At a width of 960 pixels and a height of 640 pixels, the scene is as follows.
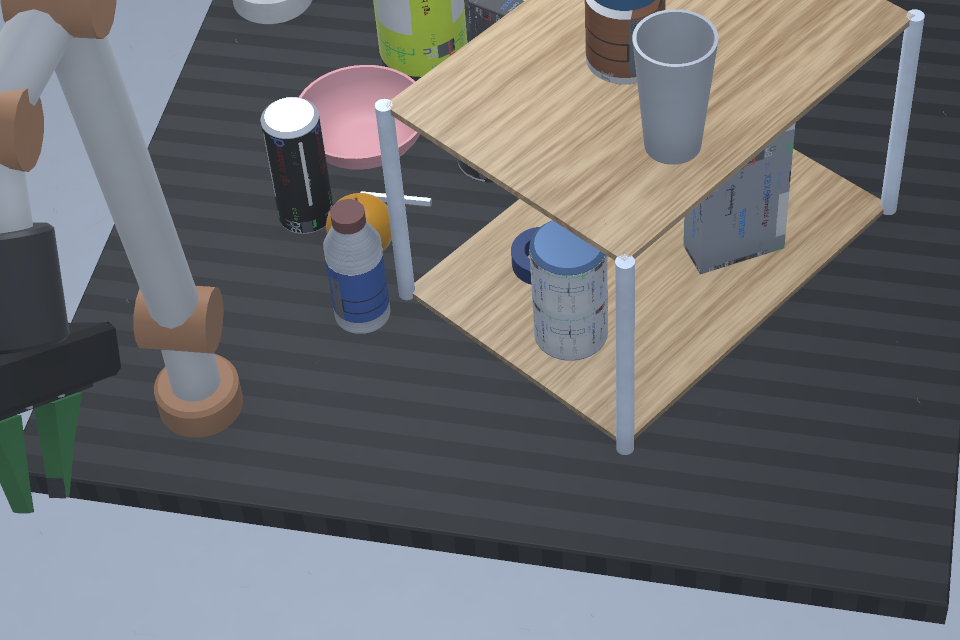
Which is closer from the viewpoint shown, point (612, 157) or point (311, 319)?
point (612, 157)

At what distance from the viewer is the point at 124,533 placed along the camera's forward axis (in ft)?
9.427

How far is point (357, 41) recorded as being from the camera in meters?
2.107

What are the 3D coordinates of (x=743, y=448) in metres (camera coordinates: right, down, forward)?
(0.225, 0.110, 1.744)

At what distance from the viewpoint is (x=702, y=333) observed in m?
1.820

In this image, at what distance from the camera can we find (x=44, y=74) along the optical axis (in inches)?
53.51

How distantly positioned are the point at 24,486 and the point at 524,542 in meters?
0.470

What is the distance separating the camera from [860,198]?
191.6 centimetres

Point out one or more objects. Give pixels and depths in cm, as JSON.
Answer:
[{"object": "bottle", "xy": [356, 269], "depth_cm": 178.4}, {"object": "cup", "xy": [674, 81], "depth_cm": 155.4}]

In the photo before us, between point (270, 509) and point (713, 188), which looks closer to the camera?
point (713, 188)

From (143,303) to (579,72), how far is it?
0.411 m

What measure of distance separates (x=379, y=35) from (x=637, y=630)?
3.436ft

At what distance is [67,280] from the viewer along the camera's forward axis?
3.192m

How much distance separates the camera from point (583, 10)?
176.0cm

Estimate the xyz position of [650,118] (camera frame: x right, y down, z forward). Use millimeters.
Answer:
(134, -158, 1601)

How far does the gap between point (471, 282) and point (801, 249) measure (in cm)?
30.5

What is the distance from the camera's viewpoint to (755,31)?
173.1 cm
